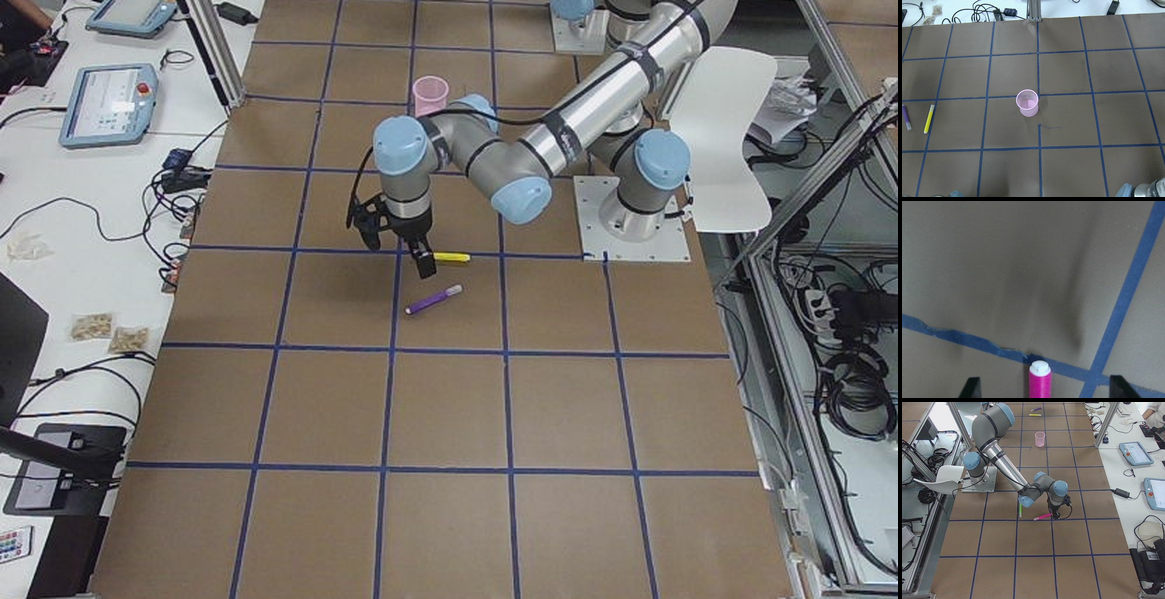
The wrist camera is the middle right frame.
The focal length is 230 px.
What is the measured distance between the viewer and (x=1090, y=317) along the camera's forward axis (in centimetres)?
16.9

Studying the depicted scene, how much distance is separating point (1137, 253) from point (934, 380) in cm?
17.6

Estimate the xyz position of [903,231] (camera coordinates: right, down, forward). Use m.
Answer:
(-0.088, -0.046, 0.154)

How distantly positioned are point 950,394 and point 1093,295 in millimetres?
133

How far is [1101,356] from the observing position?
0.175 metres

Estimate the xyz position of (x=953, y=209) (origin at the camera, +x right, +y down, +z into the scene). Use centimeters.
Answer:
(-5.3, -6.0, 15.2)

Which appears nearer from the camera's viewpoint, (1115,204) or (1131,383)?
(1115,204)

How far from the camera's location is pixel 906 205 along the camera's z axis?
0.151 metres

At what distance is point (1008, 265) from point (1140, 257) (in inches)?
3.60

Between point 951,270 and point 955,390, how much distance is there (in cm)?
9.3

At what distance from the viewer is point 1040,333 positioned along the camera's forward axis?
171 millimetres

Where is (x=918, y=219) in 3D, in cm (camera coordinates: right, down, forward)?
(-7.7, -5.4, 15.3)

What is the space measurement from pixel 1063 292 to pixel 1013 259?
4.2cm

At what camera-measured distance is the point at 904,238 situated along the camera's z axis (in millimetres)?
155

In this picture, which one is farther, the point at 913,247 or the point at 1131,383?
the point at 1131,383

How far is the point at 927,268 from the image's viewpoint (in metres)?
0.160

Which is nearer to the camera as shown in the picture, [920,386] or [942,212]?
[942,212]

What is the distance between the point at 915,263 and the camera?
0.159m

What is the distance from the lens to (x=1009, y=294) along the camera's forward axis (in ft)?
0.540

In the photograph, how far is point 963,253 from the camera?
0.519 ft

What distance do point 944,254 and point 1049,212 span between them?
77mm
